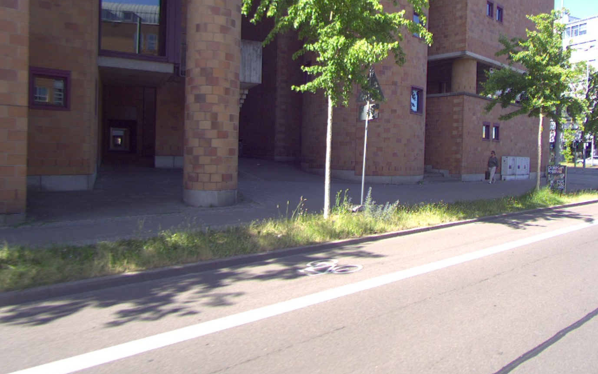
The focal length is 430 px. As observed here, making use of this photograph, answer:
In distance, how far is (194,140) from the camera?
10.2 metres

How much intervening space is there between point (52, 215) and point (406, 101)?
1434 centimetres

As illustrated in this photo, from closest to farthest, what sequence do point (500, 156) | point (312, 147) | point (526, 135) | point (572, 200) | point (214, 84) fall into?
point (214, 84) → point (572, 200) → point (312, 147) → point (500, 156) → point (526, 135)

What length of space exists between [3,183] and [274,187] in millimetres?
7774

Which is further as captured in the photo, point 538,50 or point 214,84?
point 538,50

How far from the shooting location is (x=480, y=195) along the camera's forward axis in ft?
49.1

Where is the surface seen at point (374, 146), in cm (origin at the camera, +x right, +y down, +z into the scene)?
(327, -167, 1828)

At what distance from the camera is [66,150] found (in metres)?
11.4

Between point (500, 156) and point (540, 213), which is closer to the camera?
point (540, 213)

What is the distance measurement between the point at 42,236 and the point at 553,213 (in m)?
11.9

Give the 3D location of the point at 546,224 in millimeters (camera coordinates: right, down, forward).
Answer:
(5671, 828, 9703)

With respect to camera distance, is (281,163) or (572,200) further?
(281,163)

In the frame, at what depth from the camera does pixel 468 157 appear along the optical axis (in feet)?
72.4

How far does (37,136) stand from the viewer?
1096 cm

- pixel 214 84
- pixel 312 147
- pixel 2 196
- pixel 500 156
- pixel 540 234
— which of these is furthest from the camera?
pixel 500 156

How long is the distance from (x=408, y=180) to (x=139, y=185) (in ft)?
37.0

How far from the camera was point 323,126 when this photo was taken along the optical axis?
1906 cm

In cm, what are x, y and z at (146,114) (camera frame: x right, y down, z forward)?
(-892, -411, 2539)

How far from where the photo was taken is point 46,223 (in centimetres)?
791

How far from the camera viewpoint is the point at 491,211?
11345mm

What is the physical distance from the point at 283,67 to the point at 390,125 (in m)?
8.42

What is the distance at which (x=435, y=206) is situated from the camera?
1111 centimetres

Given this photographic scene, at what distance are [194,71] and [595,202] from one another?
566 inches
